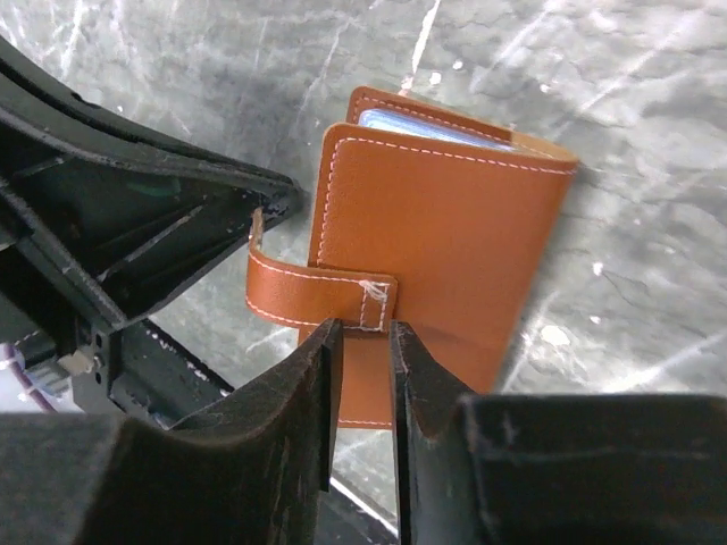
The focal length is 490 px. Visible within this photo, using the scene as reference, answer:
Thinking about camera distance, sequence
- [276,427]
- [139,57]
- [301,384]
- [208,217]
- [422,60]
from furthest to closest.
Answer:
[139,57]
[208,217]
[422,60]
[301,384]
[276,427]

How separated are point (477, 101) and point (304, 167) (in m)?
0.077

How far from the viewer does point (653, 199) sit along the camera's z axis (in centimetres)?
13.9

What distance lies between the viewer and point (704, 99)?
0.125 meters

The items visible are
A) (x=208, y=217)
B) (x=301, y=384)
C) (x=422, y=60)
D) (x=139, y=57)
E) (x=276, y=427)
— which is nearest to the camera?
(x=276, y=427)

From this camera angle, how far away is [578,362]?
0.167 metres

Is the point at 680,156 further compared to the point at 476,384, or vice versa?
the point at 476,384

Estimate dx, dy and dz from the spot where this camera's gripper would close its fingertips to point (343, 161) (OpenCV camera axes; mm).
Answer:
(-6, -48, -15)

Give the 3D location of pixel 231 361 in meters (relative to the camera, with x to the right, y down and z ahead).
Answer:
(-0.073, 0.049, 0.275)

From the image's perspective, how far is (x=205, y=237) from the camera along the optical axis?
0.188m

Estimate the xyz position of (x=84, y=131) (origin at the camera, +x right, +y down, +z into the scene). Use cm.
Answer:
(-8.2, -4.2, 14.8)

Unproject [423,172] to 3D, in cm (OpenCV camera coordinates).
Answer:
(1.7, -2.8, 13.6)

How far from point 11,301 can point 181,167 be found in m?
0.062

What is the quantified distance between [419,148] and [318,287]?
0.050m

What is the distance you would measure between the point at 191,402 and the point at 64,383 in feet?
0.525

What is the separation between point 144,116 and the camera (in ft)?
0.808

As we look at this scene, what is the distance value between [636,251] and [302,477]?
4.71 inches

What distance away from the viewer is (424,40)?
0.526 ft

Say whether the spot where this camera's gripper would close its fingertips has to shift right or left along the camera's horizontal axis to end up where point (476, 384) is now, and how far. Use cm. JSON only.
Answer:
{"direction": "right", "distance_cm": 4.0}

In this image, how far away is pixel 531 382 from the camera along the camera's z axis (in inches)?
7.08

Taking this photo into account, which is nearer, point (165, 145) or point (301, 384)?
point (301, 384)

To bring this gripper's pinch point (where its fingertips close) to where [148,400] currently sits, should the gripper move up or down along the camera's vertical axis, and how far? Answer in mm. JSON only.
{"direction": "down", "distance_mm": 66}

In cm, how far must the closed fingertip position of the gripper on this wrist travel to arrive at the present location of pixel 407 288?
1.9

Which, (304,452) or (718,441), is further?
(304,452)

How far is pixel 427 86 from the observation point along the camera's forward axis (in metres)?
0.165

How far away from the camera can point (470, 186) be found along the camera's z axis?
0.455 feet

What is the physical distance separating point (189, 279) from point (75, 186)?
0.163 feet
